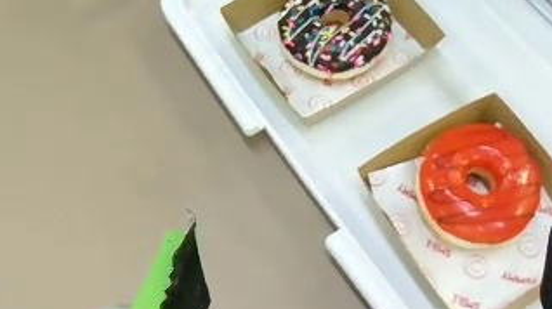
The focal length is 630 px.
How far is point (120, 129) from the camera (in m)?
0.484
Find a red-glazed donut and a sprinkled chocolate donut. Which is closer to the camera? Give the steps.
Red-glazed donut: pixel (488, 212), depth ≈ 42.4 cm
Sprinkled chocolate donut: pixel (334, 21), depth ≈ 50.5 cm
Depths: 42.4 < 50.5
Closer: red-glazed donut
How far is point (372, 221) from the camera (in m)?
0.448
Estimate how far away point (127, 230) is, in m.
0.438
